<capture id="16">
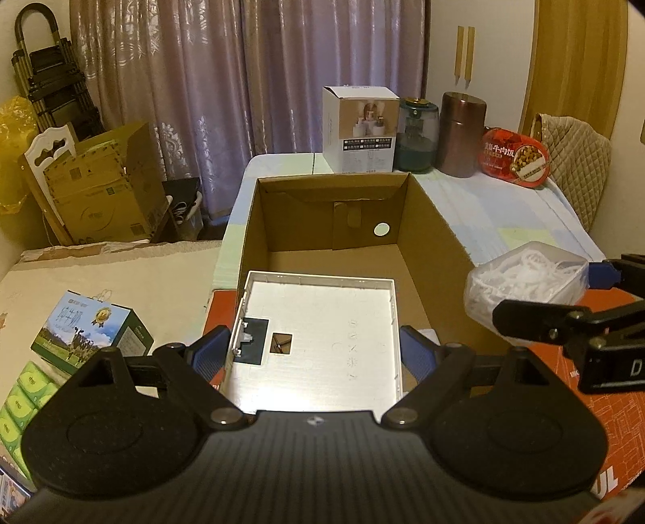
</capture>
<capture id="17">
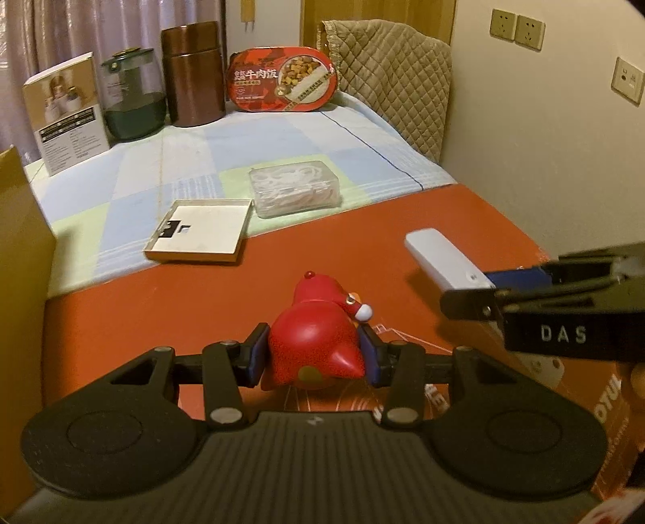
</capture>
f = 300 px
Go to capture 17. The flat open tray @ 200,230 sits 0.272m from the camera.
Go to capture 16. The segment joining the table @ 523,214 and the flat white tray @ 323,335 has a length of 0.614m.
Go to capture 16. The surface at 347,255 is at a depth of 0.457m.
